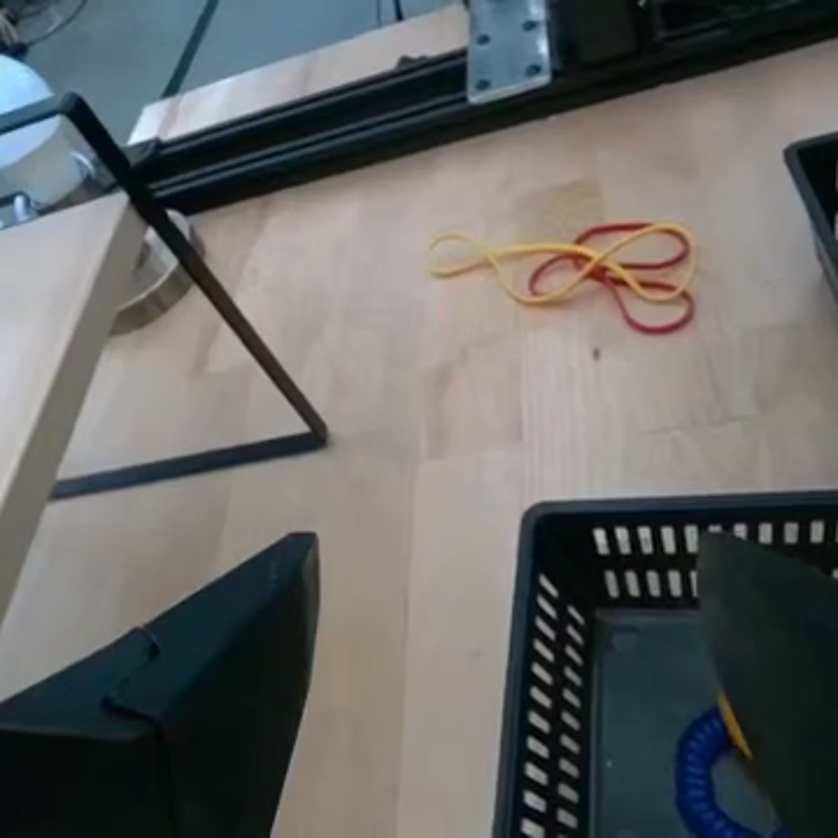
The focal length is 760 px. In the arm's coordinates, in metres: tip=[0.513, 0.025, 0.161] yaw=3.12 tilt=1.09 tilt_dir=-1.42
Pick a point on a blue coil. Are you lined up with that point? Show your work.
Blue coil: pixel (704, 743)
Spot straight below the gripper: (635, 819)
Error right in the picture ≈ 0.024 m
Error up in the picture ≈ 0.019 m
Picture right, in the arm's axes = (cos(yaw), sin(yaw)) = (cos(3.12), sin(3.12)) = (-1.000, 0.022)
Picture up, in the arm's axes = (-sin(yaw), cos(yaw)) = (-0.022, -1.000)
Move = error right × picture right + error up × picture up = 0.024 × (-1.000, 0.022) + 0.019 × (-0.022, -1.000) = (-0.024, -0.018) m
Target = tip + move = (0.513, 0.025) + (-0.024, -0.018) = (0.489, 0.007) m
Length of the move = √((-0.024)² + (-0.018)²) = 0.030 m
Lined up (within 0.02 m)? 0.030 ≥ 0.02, so no
